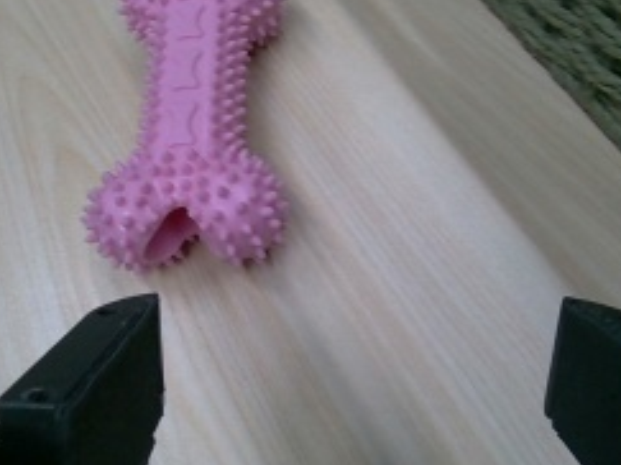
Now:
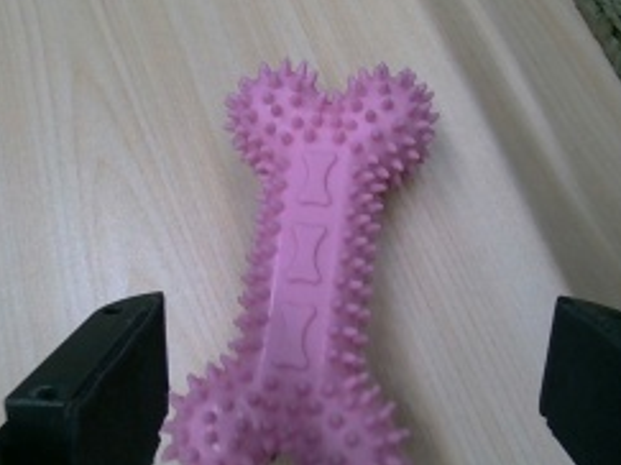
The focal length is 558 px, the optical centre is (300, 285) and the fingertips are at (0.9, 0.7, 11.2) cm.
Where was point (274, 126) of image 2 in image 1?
out of view
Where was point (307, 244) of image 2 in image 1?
[186, 63]
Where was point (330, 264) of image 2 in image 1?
[206, 73]
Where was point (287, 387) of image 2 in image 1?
[179, 157]
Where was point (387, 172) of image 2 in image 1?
[248, 18]
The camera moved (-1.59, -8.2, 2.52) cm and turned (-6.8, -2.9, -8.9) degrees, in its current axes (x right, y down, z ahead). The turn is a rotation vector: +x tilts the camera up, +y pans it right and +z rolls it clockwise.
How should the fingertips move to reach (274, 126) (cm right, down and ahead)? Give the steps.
Same point in image 1: out of view, so can't triangulate
Estimated depth ≈ 14.8 cm
Right of the camera = (x - centre x) × depth / focal length = (274 - 300) × 14.8 / 558 = -0.7 cm
Down from the camera = (y - centre y) × depth / focal length = (126 - 285) × 14.8 / 558 = -4.2 cm
From the fingertips = (right, down, depth) - fingertips = (-0.7, -4.2, 14.8) - (0.9, 0.7, 11.2) = (-1.6, -4.9, 3.6) cm
Between the fingers? no
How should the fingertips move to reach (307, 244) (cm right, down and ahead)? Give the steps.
Same point in image 1: (186, 63)
Lens distortion: small
Without the rotation = (186, 63) rotated by (6.8, 2.9, 8.9) degrees = (252, -29)
Parallax in y = -29 - 244 = -273 px
Pixels from centre = -29 - 285 = -314 px
Depth = (focal length × move down - pixels from centre × move ahead) / parallax = (558 × (-8.2) - (-314) × 2.52) / (-273) = (-4575.6 - (-791.28)) / (-273) = -3784.32 / (-273) = 13.9 cm
Right of the camera = (x - centre x) × depth / focal length = (307 - 300) × 13.9 / 558 = 0.2 cm
Down from the camera = (y - centre y) × depth / focal length = (244 - 285) × 13.9 / 558 = -1.0 cm
From the fingertips = (right, down, depth) - fingertips = (0.2, -1.0, 13.9) - (0.9, 0.7, 11.2) = (-0.7, -1.7, 2.7) cm
Between the fingers? no
